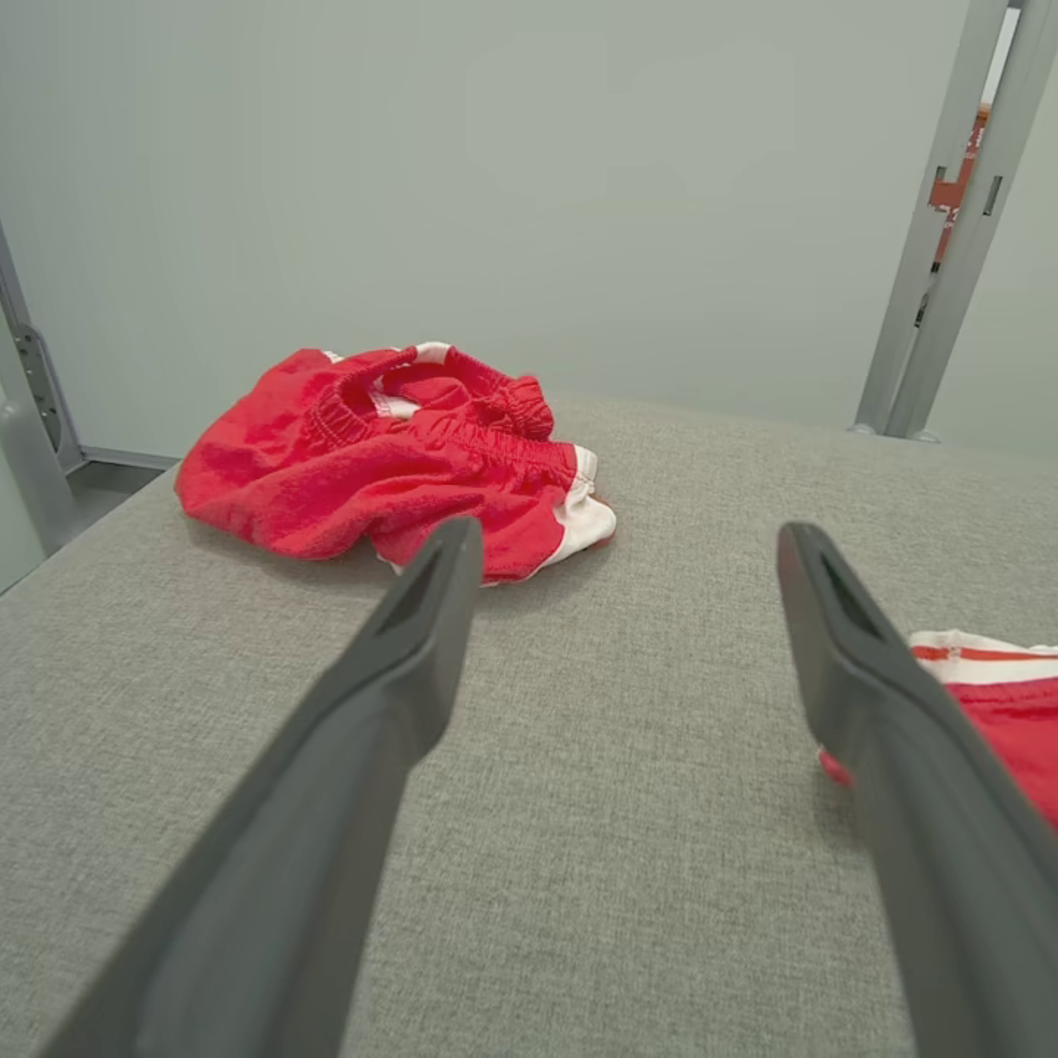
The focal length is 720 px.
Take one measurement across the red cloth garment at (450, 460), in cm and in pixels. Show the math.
True size ≈ 18.3 cm
Edge pixels: (208, 430), (593, 479)
Apparent size = √((593 - 208)² + (479 - 430)²) = 388 px
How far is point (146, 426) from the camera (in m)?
0.883
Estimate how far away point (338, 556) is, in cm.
30.6
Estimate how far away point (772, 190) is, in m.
0.664
